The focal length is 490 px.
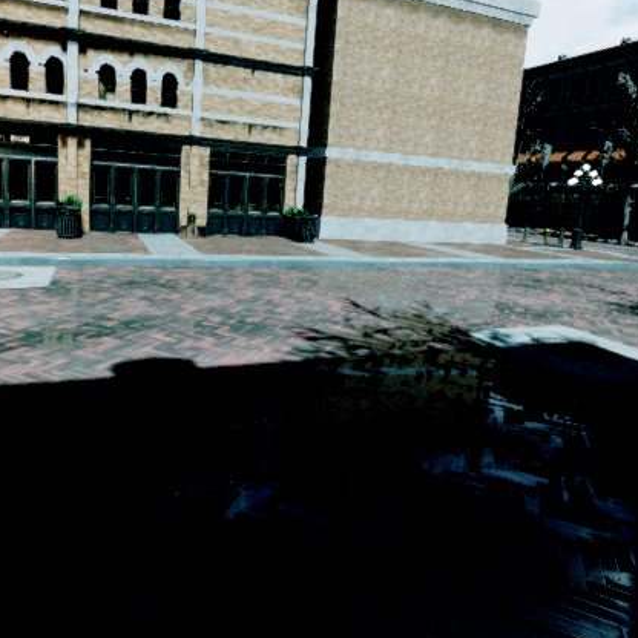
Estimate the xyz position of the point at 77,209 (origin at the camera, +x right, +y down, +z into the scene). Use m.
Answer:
(-6.85, -3.08, 13.13)

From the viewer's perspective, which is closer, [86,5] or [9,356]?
[9,356]

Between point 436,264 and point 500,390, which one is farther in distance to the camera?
point 436,264

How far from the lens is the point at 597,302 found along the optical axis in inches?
420

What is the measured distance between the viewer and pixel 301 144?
17.5m

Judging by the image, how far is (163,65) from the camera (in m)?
14.9

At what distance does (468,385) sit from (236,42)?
15095 millimetres

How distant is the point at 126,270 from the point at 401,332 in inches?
238

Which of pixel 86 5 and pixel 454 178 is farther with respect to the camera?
pixel 454 178

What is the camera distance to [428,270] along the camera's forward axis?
529 inches

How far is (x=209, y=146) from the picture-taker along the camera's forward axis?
53.3 ft

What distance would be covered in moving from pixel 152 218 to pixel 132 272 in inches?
279

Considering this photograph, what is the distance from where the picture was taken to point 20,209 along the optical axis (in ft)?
47.6

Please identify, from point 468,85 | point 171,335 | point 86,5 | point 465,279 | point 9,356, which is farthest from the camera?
point 468,85

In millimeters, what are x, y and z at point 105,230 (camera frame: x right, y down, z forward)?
(-7194, -2941, 15740)

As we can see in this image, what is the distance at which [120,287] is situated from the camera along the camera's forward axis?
8.44 m

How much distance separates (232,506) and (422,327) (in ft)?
16.4

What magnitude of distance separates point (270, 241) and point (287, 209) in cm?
186

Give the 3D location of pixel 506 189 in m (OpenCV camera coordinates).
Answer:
(8.43, -5.88, 22.28)

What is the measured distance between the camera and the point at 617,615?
265 cm

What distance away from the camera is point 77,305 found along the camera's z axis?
7.03 metres

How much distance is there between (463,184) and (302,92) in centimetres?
838

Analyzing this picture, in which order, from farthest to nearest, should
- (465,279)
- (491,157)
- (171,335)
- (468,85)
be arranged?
(491,157)
(468,85)
(465,279)
(171,335)
